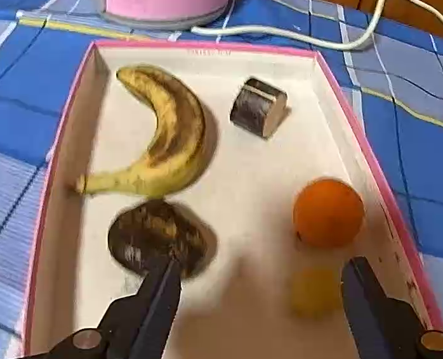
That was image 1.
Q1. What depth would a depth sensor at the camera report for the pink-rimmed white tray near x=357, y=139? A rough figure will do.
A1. Approx. 24 centimeters.

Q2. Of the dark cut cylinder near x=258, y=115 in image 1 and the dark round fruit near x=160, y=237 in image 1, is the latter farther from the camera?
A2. No.

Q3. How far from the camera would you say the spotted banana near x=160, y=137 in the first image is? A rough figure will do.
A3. Approx. 23 centimeters.

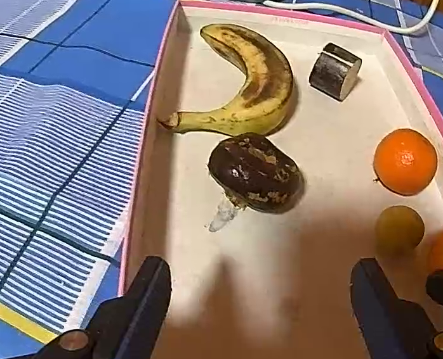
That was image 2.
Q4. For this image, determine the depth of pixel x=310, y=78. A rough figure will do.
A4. Approx. 27 centimeters.

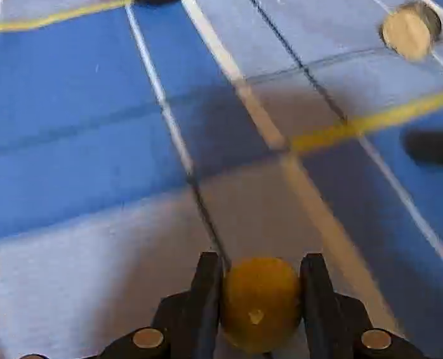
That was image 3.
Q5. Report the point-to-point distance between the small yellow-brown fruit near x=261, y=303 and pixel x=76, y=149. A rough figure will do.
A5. Approx. 11 centimeters.

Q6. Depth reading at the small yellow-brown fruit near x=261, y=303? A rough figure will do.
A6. Approx. 10 centimeters.

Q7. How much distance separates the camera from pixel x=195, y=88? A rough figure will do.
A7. Approx. 19 centimeters.

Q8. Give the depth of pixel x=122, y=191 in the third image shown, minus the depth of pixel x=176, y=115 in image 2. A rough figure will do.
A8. -7 centimeters.

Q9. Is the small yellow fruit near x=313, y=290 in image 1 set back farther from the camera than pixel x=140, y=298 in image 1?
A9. Yes.

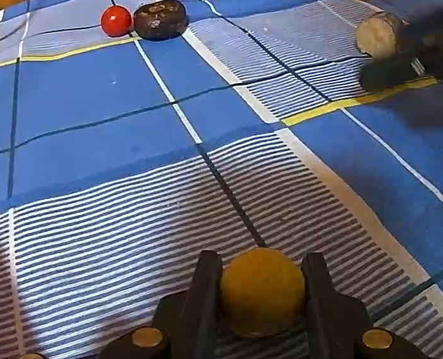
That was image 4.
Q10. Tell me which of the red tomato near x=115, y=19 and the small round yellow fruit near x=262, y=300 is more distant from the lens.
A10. The red tomato.

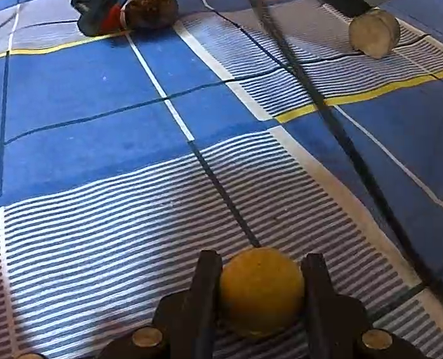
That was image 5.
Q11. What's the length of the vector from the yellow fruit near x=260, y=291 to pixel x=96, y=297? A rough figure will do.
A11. Approx. 6 centimeters.

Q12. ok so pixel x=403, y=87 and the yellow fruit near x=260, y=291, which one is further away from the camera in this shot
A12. Pixel x=403, y=87.

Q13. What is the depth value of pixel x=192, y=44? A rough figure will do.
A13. Approx. 26 centimeters.

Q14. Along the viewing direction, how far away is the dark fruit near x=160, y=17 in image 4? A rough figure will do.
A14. Approx. 27 centimeters.

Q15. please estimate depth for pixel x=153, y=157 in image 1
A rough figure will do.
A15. Approx. 22 centimeters.

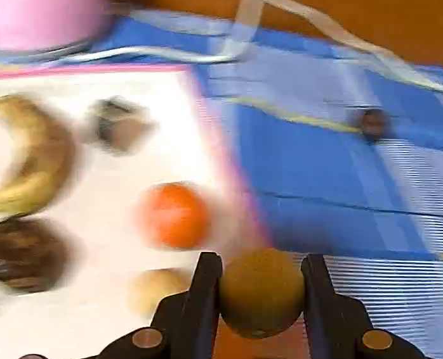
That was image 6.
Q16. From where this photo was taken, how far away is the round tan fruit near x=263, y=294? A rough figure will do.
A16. Approx. 10 centimeters.

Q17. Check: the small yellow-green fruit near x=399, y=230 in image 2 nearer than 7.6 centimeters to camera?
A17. No.

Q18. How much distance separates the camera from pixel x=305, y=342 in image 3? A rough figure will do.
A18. Approx. 12 centimeters.

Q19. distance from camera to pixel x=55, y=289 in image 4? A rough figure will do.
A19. Approx. 13 centimeters.

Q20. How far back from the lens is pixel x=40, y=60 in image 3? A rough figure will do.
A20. Approx. 20 centimeters.

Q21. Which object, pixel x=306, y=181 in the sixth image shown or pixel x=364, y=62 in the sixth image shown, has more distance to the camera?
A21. Pixel x=364, y=62 in the sixth image shown.

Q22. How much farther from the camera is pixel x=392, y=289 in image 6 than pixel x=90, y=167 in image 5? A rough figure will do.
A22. 7 centimeters.

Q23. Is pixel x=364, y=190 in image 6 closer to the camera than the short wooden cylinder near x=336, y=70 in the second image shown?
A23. No.

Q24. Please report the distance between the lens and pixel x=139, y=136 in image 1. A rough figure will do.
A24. Approx. 26 centimeters.

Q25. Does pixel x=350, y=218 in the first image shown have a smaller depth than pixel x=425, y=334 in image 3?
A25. No.

